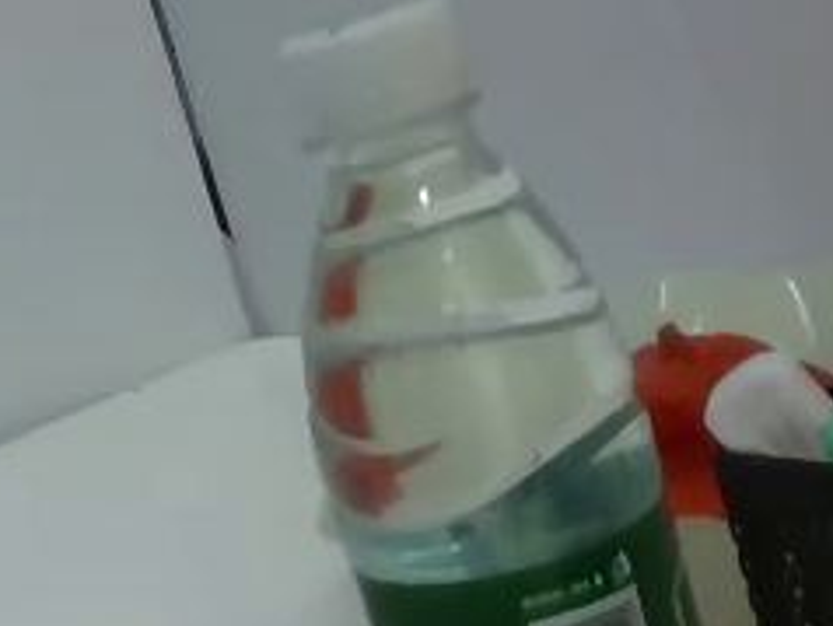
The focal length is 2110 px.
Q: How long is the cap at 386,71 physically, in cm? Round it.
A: 3 cm
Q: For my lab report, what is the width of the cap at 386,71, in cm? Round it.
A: 2 cm
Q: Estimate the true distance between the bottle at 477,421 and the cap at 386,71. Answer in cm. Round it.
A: 6 cm
